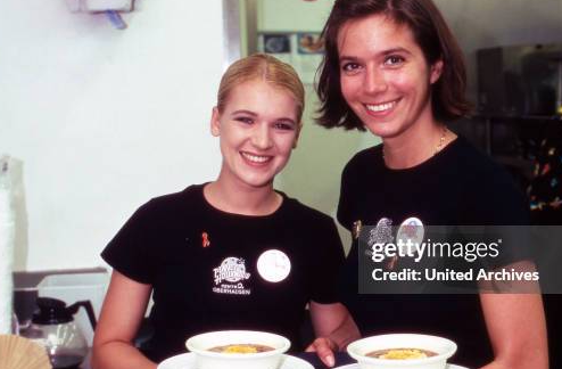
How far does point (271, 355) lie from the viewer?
105cm

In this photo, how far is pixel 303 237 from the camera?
1473 millimetres

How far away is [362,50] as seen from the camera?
1.30m

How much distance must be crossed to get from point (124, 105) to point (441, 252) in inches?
42.8

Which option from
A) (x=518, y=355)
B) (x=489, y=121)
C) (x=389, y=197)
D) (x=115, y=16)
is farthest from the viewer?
(x=489, y=121)

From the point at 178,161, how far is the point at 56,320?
54 cm

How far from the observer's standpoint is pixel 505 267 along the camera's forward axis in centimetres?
118

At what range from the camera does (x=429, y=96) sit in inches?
54.5

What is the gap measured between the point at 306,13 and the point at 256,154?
2073 mm

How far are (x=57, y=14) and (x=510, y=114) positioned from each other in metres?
3.26

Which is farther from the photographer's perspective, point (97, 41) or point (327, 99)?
point (97, 41)

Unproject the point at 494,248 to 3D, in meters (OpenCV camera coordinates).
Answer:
(0.30, 0.09, 1.18)

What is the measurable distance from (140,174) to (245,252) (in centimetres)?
78

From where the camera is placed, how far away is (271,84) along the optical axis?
141cm

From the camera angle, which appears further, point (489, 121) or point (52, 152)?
point (489, 121)

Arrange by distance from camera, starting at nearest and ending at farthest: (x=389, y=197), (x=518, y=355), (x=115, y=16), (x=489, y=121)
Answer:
(x=518, y=355) → (x=389, y=197) → (x=115, y=16) → (x=489, y=121)

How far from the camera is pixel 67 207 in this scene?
212 cm

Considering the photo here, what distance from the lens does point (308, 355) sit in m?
1.21

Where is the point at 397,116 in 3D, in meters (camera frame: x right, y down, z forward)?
(0.19, -0.11, 1.31)

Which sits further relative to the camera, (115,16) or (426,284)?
(115,16)

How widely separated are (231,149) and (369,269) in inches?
12.1

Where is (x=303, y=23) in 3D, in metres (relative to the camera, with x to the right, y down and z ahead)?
(0.09, -0.65, 3.34)

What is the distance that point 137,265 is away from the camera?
1.41 metres
